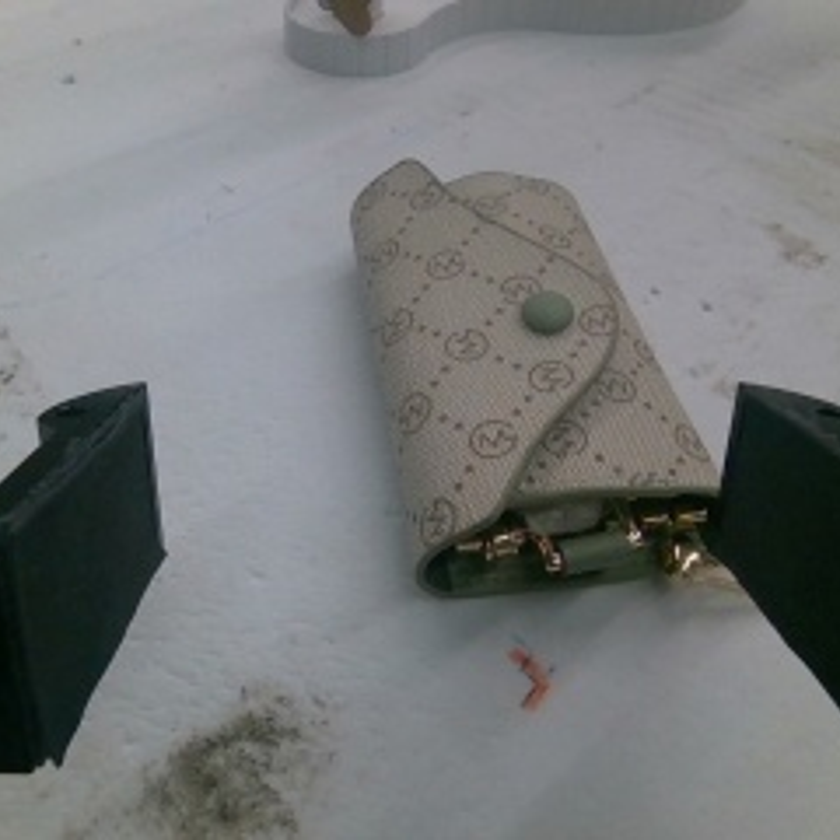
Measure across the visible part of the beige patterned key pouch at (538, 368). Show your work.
Physical span ~ 5.7 cm
Edges: (385, 396), (650, 348)
Span in the image = sqrt((650 - 385)**2 + (396 - 348)**2) = 269 px
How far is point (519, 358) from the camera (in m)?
0.15
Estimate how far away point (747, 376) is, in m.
0.18
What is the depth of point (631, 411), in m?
0.14
